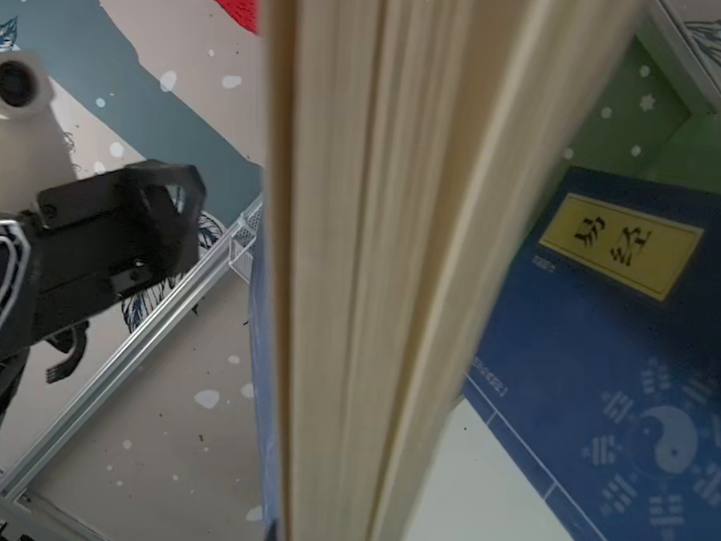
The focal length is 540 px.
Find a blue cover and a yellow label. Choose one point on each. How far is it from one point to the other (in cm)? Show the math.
Blue cover: pixel (688, 419), depth ≈ 18.1 cm
Yellow label: pixel (640, 248), depth ≈ 23.4 cm
Difference in the image plane ≈ 5.4 cm
Depth difference = 23.4 - 18.1 = 5.3 cm
Total distance = √(difference in the image plane² + depth difference²) = √(5.4² + 5.3²) = 7.6 cm
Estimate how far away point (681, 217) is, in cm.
22.1
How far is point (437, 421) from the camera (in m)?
0.065
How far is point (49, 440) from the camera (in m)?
0.740
